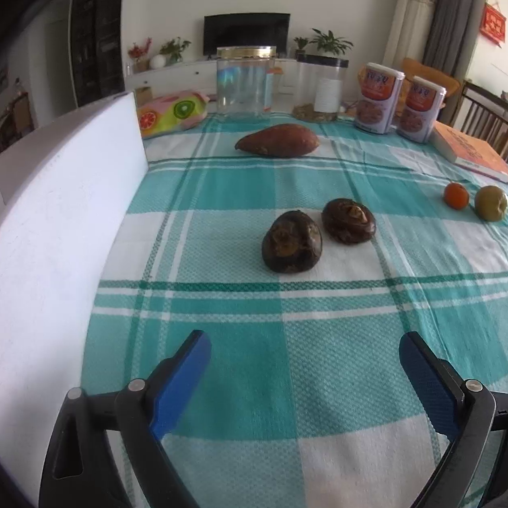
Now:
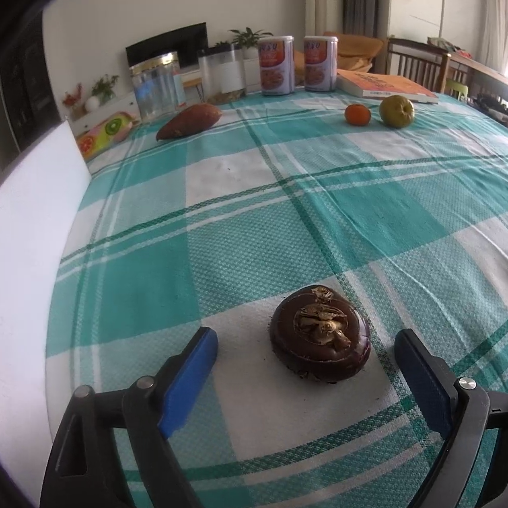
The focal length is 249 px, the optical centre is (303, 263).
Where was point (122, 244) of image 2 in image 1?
[191, 304]
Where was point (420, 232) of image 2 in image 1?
[492, 370]
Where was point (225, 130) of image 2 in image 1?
[320, 168]
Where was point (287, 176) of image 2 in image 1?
[395, 274]
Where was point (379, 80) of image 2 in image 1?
[469, 144]
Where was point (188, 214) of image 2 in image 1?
[283, 294]
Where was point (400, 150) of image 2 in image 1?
[490, 258]
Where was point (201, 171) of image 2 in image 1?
hidden
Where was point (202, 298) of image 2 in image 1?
[302, 418]
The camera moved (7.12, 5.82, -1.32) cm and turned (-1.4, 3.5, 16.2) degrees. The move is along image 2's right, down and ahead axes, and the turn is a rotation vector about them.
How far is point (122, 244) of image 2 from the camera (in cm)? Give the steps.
In image 1: (191, 304)
Lens distortion: too large to triangulate
Depth by eye ≈ 15.6 cm
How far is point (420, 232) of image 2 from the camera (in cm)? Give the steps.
In image 1: (492, 370)
Lens distortion: too large to triangulate
Depth by eye ≈ 16.1 cm
